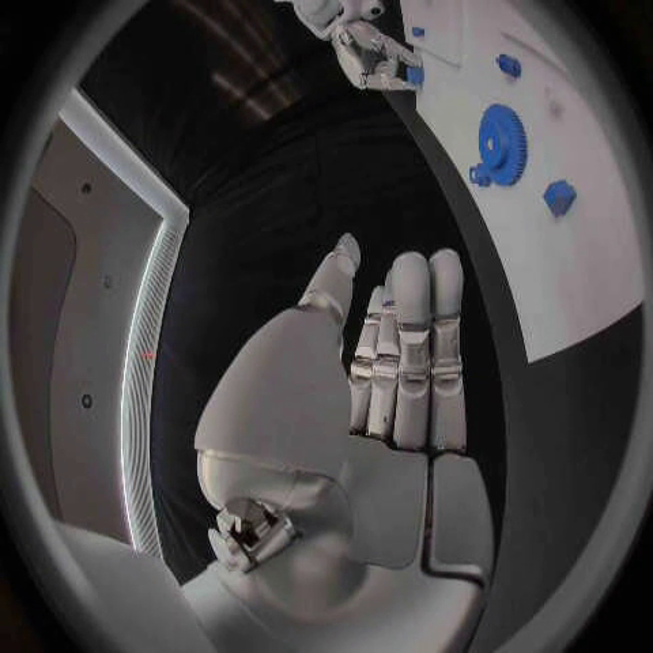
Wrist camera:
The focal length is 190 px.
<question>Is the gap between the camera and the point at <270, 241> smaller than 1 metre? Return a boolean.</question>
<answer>true</answer>
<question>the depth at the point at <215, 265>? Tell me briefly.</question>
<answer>It's 0.953 metres away.</answer>
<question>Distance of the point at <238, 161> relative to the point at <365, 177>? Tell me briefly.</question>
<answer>About 1.098 metres, straight-line.</answer>
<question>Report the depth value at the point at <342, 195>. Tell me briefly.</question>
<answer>Estimated at 0.795 metres.</answer>
